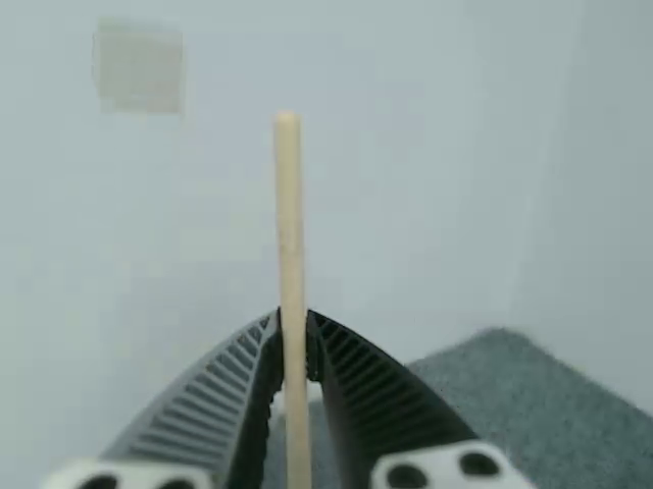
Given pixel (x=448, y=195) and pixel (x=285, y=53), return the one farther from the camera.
Pixel (x=448, y=195)
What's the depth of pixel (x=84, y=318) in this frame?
~0.355 m
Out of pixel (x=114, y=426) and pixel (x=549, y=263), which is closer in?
Pixel (x=114, y=426)
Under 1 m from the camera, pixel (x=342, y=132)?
Yes
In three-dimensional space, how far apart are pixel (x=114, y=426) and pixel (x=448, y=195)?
~0.417 m
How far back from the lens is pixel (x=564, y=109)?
~0.578 m
